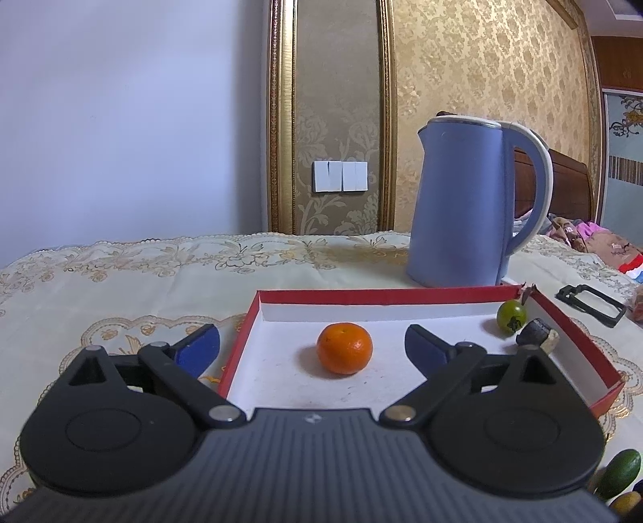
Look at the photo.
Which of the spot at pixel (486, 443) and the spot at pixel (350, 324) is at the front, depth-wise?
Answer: the spot at pixel (486, 443)
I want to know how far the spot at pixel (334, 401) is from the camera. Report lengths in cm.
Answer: approx. 20.0 cm
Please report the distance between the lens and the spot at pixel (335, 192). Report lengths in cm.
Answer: approx. 87.6 cm
